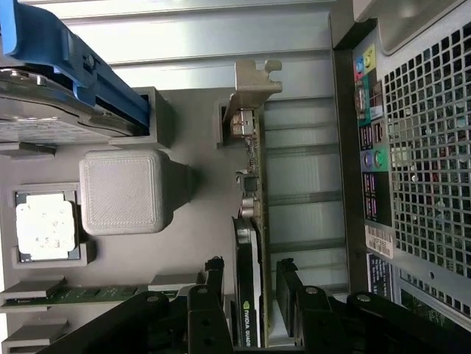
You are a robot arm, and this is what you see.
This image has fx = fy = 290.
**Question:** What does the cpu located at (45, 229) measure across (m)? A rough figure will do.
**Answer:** 0.04 m

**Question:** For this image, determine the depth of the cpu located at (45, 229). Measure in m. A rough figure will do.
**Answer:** 0.22 m

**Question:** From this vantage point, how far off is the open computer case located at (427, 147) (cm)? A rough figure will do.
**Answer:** 15 cm

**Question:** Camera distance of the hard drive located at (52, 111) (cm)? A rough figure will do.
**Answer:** 12 cm

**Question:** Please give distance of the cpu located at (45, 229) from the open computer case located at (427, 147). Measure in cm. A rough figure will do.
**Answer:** 26 cm

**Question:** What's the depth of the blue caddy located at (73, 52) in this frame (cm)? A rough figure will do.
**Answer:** 10 cm

